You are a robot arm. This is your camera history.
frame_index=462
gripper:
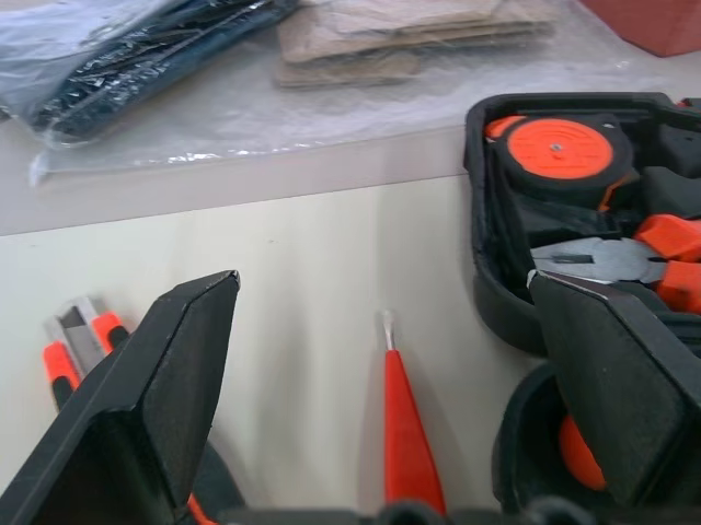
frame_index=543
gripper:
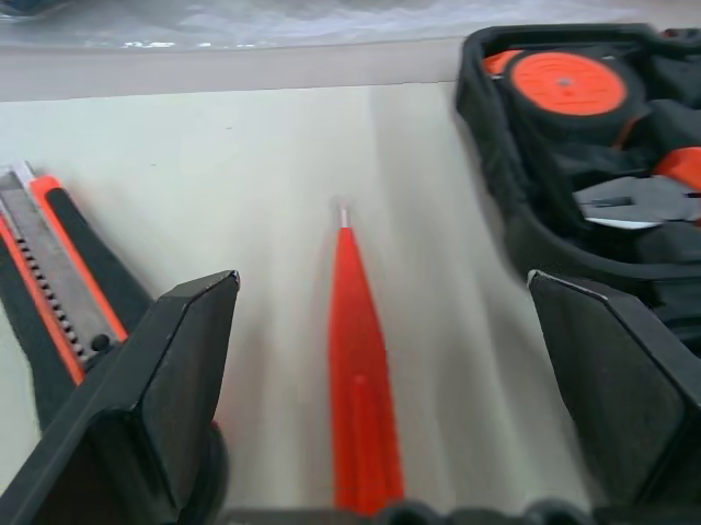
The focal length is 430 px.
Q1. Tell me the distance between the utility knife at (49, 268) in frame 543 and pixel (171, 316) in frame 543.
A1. Around 8.5 cm.

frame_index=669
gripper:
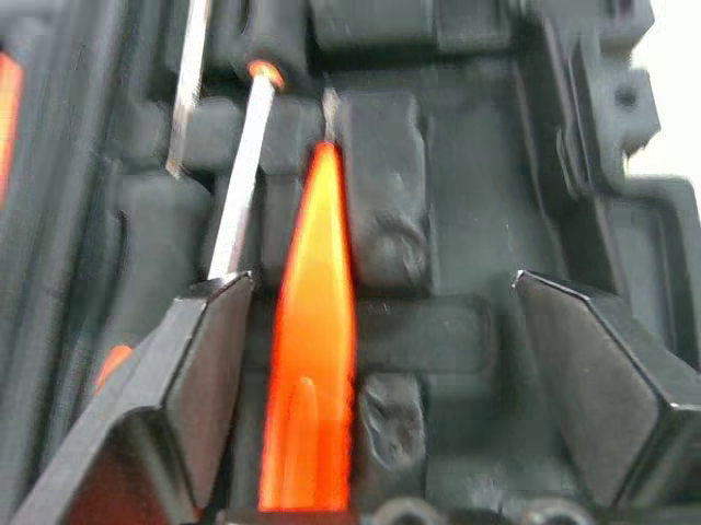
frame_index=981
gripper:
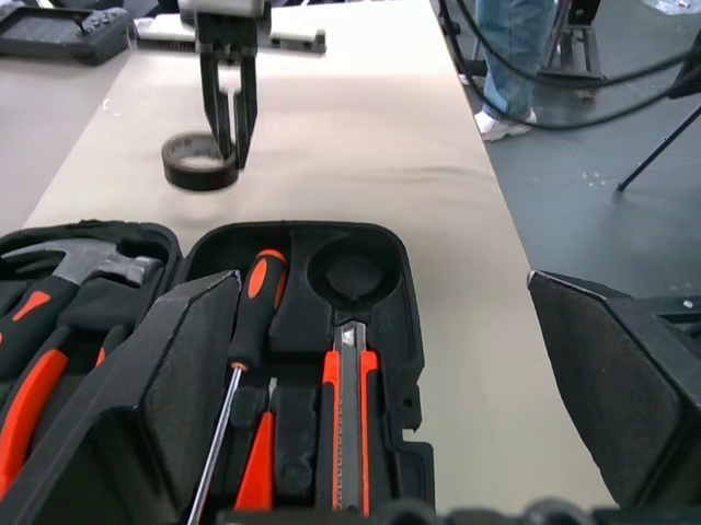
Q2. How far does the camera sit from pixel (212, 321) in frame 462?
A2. Around 8.3 cm.

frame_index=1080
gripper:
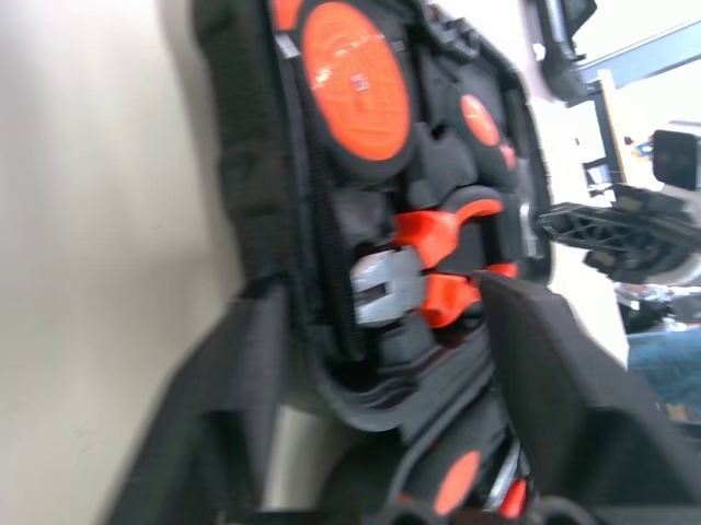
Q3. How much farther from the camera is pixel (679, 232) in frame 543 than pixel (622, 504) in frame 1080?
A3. 4.8 cm.

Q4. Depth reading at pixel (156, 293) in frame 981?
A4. Around 25.1 cm.

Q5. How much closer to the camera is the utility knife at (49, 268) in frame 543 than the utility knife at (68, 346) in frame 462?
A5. 2.9 cm.

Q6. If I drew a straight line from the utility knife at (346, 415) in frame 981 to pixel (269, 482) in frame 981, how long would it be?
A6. Around 4.4 cm.

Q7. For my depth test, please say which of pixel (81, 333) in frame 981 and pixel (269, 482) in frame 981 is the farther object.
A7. Pixel (81, 333) in frame 981.

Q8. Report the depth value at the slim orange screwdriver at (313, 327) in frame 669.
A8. Around 9.3 cm.

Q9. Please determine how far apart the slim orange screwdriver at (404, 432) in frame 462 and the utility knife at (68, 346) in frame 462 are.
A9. Around 12.5 cm.

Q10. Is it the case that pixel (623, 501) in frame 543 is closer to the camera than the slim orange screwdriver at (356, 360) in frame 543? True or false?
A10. True.

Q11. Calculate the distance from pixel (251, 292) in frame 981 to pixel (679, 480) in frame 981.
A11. Around 21.8 cm.

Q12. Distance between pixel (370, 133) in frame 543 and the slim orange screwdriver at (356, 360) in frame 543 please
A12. Around 10.4 cm.

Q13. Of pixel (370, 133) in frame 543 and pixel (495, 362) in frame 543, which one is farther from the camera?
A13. Pixel (370, 133) in frame 543.

